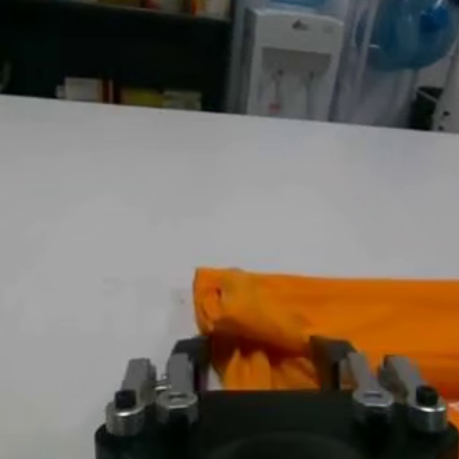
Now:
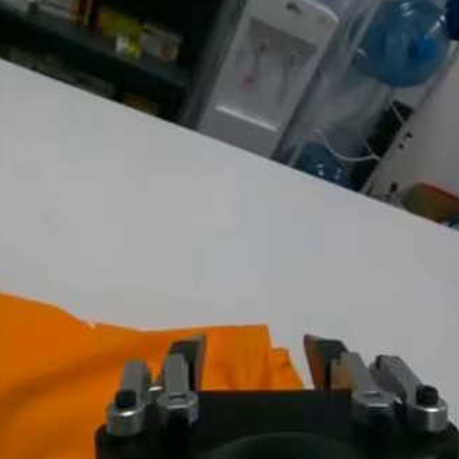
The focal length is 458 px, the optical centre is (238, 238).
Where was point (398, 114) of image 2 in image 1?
[429, 96]
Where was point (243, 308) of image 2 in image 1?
[390, 229]
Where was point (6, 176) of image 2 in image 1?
[112, 172]
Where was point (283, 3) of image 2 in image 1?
[288, 24]
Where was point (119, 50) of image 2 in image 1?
hidden
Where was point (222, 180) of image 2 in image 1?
[309, 144]
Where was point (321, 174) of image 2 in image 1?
hidden
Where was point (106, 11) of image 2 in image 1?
[126, 92]
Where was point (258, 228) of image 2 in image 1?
[364, 170]
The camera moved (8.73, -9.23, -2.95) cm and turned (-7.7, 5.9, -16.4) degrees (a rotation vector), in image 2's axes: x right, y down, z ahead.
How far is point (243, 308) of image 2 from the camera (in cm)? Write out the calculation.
Same point in image 1: (390, 229)
Lens distortion: small
Without the rotation = (390, 229) rotated by (7.7, -5.9, 16.4) degrees = (346, 205)
Parallax in x = 346 - 243 = 103 px
Pixels from centre = 346 - 238 = 108 px
Depth = (focal length * move right - pixels from centre * move ahead) / parallax = (458 * 8.73 - 108 * (-2.95)) / 103 = (3998.34 - (-318.6)) / 103 = 4316.94 / 103 = 41.9 cm
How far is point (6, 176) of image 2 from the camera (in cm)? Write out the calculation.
Same point in image 1: (112, 172)
Lens distortion: small
Without the rotation = (112, 172) rotated by (7.7, -5.9, 16.4) degrees = (90, 62)
Parallax in y = 62 - 176 = -114 px
Pixels from centre = 62 - 238 = -176 px
Depth = (focal length * move down - pixels from centre * move ahead) / parallax = (458 * (-9.23) - (-176) * (-2.95)) / (-114) = (-4227.34 - 519.2) / (-114) = -4746.54 / (-114) = 41.6 cm
